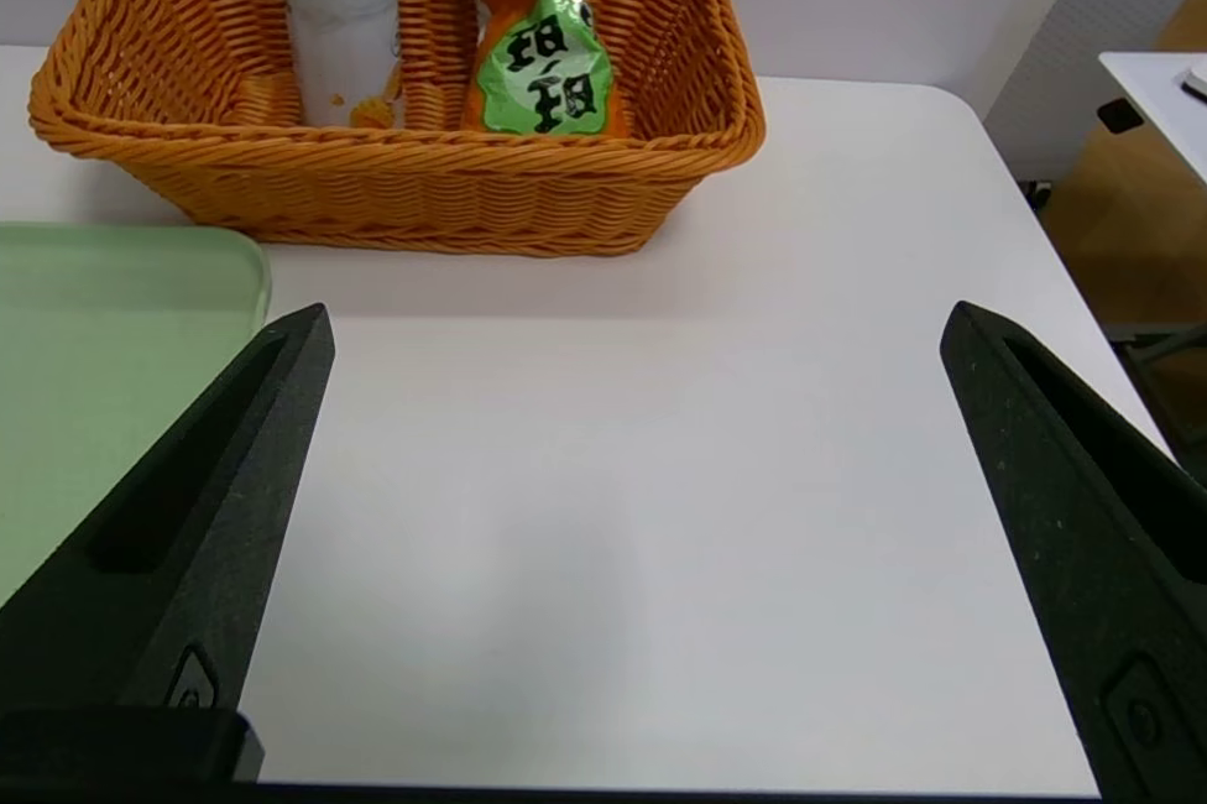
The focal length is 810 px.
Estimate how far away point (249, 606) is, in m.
0.093
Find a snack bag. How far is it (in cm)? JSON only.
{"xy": [544, 88], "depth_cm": 36.1}
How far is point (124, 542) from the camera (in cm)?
8.3
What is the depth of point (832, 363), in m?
0.374
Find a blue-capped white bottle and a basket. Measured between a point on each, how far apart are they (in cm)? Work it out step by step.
Blue-capped white bottle: at (353, 69), depth ≈ 36.0 cm
Basket: at (166, 97), depth ≈ 38.7 cm
Gap in the image plane ≈ 9.8 cm
Depth gap = 38.7 - 36.0 = 2.7 cm
Distance = √(gap in the image plane² + depth gap²) = √(9.8² + 2.7²) = 10.2 cm
